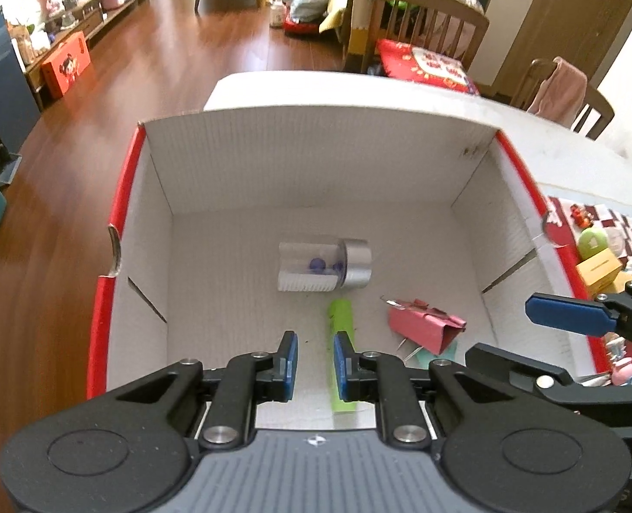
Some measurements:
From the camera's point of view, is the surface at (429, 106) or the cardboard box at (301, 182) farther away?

The surface at (429, 106).

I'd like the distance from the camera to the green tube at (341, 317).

Approximately 23.0 centimeters.

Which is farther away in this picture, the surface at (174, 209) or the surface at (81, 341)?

The surface at (81, 341).

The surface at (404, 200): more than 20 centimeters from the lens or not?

Yes.

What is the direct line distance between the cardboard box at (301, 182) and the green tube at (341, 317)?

Approximately 11.3 centimeters.

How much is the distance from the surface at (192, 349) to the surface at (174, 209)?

Approximately 12.0 centimeters.

